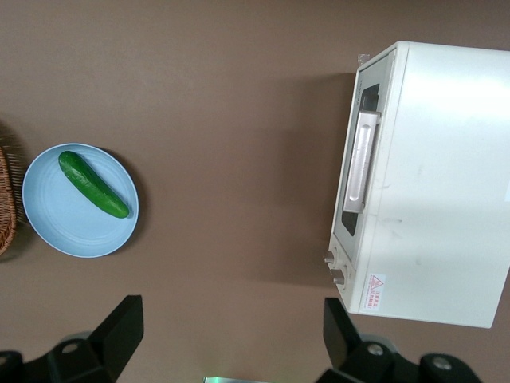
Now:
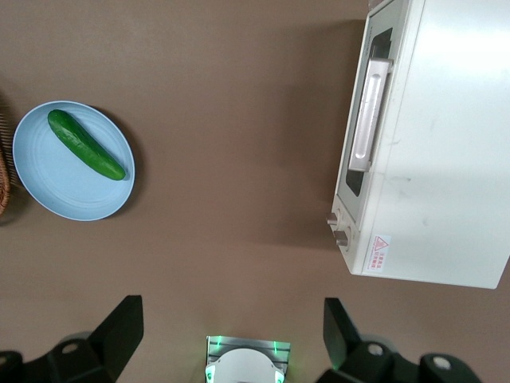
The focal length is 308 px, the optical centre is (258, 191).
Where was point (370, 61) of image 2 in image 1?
[361, 113]
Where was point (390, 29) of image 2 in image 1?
[377, 84]
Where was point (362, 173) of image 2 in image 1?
[356, 214]
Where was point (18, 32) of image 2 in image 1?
[39, 82]
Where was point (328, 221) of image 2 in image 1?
[325, 259]
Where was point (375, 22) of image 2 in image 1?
[364, 77]
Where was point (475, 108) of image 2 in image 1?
[457, 156]
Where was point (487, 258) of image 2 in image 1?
[479, 296]
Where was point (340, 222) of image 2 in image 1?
[337, 260]
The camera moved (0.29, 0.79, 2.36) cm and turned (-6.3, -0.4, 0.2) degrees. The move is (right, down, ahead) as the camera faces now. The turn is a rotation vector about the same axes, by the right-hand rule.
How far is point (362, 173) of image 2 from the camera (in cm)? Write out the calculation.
In image 1: (356, 214)
Lens distortion: small
Without the rotation = (356, 214) rotated by (6.3, 0.4, -0.2) degrees = (358, 180)
Shift in y = 180 - 173 = 7 px, too small to triangulate
Depth by eye ~ 41.2 cm
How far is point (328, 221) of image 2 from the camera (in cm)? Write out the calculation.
In image 1: (325, 259)
Lens distortion: small
Without the rotation = (325, 259) rotated by (6.3, 0.4, -0.2) degrees = (326, 224)
Shift in y = 224 - 221 = 3 px, too small to triangulate
Depth by eye ~ 51.7 cm
